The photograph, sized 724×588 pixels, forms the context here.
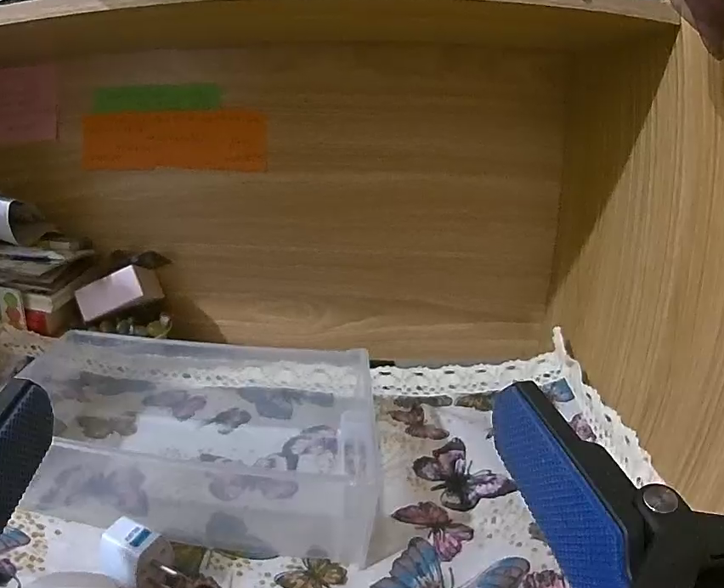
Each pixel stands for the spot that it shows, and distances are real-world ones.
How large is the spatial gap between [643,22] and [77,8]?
1.260 ft

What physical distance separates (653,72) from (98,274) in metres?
0.529

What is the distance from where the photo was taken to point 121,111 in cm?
48.4

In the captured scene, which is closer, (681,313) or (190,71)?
(681,313)

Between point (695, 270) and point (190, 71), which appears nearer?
point (695, 270)

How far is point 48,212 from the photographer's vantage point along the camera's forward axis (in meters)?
0.512

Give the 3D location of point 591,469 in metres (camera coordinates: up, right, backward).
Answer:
(-0.032, 0.042, -0.084)

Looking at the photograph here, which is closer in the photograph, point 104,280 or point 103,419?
point 103,419

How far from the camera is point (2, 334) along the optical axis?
0.426 meters

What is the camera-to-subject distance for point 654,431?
34.2 centimetres

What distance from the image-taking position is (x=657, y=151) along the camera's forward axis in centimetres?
34.4

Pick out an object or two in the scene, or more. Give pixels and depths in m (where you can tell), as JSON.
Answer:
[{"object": "white charger plug", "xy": [132, 550], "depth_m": 0.241}, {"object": "empty clear plastic box", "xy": [217, 442]}]

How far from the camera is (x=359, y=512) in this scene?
0.912 ft

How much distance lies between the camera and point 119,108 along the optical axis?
0.482m

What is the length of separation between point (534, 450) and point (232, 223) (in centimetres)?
47.6

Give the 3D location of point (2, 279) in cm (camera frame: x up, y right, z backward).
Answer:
(0.7, -33.7, -41.4)

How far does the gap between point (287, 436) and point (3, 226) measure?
12.76 inches

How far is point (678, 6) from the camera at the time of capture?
10.92 inches
